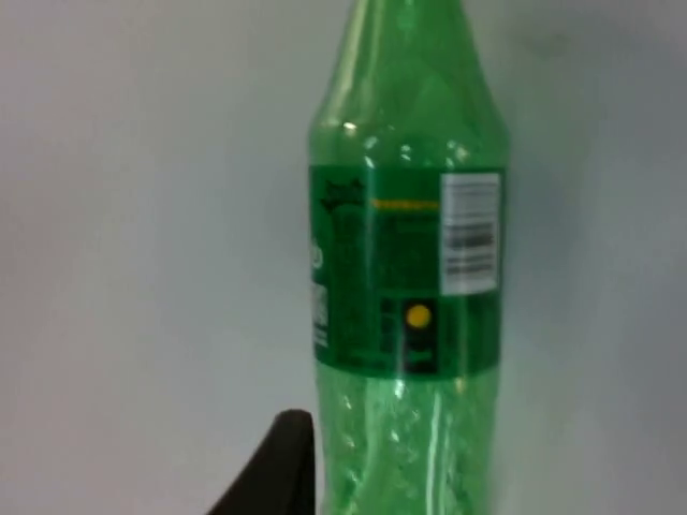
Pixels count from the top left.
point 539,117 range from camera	22.9 cm.
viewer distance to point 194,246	25.2 cm.
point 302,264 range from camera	24.8 cm.
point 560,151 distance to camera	23.0 cm.
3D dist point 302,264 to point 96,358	9.3 cm.
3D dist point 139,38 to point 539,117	14.7 cm.
